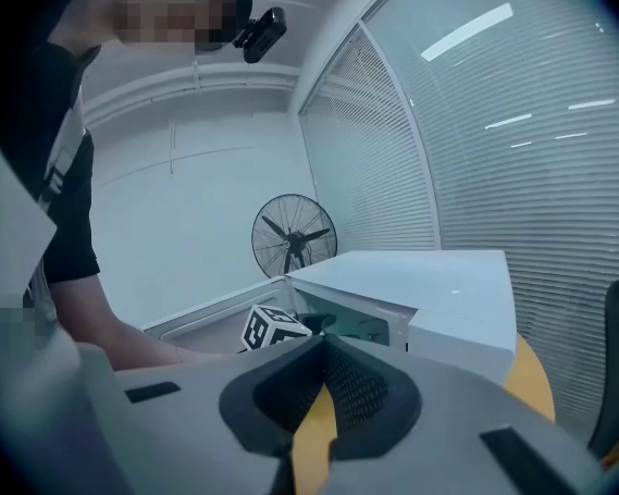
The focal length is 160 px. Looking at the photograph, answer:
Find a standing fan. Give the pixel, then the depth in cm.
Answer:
[293,238], 129.6 cm

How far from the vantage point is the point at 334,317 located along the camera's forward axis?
357 millimetres

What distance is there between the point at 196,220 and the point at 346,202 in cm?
133.5

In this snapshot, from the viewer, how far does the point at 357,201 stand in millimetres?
1054

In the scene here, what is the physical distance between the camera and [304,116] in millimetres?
1397

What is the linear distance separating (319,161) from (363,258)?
121.5cm

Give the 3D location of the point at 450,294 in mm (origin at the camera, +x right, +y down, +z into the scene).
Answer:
(165, 54, 149)

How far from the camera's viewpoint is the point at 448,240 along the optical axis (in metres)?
0.558

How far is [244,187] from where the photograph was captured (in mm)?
1521

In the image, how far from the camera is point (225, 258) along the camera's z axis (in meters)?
1.465

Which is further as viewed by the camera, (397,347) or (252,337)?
(252,337)

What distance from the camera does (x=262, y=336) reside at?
8.29 inches

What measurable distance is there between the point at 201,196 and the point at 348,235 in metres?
1.381

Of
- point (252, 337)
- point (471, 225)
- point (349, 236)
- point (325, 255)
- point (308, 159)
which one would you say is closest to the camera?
point (252, 337)

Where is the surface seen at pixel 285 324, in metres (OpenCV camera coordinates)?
(-0.035, 0.108, 0.217)

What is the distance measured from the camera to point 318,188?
1.484 m

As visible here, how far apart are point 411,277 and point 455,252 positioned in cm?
16.9

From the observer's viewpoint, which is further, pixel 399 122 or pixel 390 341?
pixel 399 122
